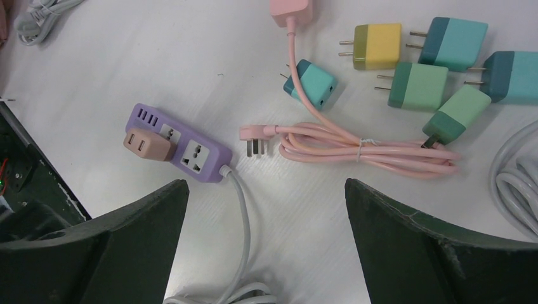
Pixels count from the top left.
With a dark bar growing down from the image's top, would the teal plug near column 454, row 36 stay uncovered longer than the green plug near column 458, row 113? -> No.
If the green plug near column 458, row 113 were pushed directly away from the centre of the photo, which way would it move in the image, right or left? -> Right.
